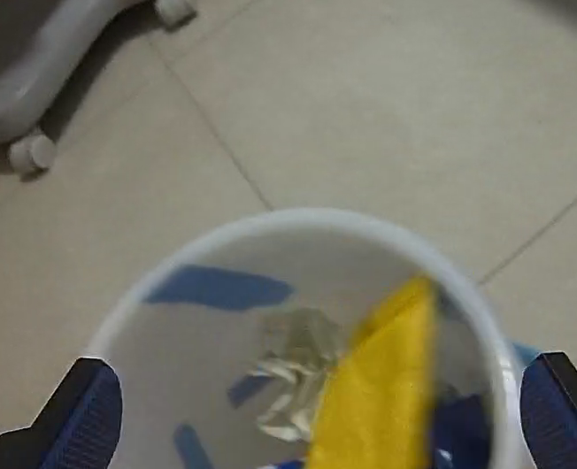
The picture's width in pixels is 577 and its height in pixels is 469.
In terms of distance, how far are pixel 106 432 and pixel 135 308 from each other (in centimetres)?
19.6

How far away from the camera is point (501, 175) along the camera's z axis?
613 millimetres

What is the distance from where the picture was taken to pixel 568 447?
75 millimetres

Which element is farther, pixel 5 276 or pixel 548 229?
pixel 5 276

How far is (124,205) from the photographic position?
0.84 metres

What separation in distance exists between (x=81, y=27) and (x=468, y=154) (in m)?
0.64

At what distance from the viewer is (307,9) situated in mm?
872

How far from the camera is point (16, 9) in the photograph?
107.0 centimetres

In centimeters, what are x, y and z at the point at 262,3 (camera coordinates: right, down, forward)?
(-4.1, -33.7, 93.1)

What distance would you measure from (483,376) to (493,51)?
549mm

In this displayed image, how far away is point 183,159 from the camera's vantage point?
836mm

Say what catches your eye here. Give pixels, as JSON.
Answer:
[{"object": "yellow wrapper", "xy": [369, 456]}, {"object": "white bin", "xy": [488, 323]}]

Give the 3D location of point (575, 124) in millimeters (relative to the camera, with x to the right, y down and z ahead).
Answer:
(280, -105, 598)

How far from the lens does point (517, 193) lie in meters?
0.59

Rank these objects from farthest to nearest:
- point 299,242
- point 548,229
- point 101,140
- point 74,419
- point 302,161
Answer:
point 101,140
point 302,161
point 548,229
point 299,242
point 74,419

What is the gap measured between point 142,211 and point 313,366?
53.2cm

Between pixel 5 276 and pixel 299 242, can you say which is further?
pixel 5 276

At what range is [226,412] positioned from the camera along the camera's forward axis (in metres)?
0.34
